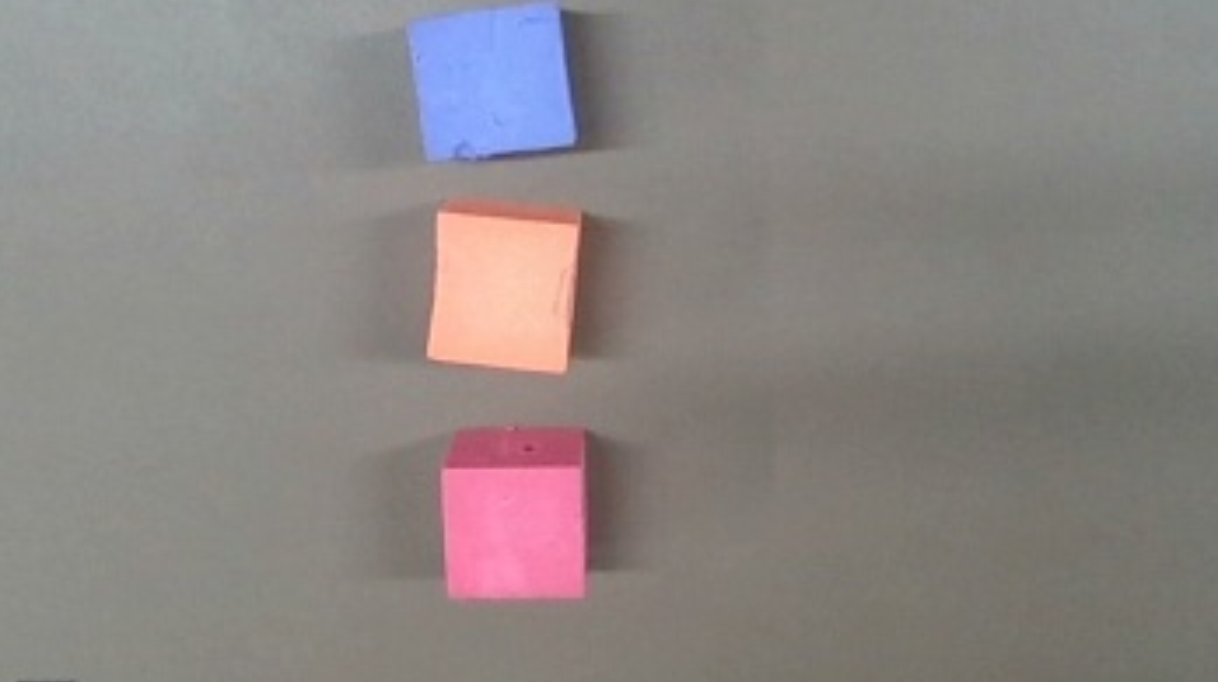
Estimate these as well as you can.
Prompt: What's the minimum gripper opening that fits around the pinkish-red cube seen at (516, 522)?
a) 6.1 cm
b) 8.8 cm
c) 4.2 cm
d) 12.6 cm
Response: a) 6.1 cm

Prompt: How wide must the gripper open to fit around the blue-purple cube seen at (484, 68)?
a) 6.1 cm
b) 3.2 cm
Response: a) 6.1 cm

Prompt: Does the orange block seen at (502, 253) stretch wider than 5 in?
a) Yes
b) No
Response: b) No

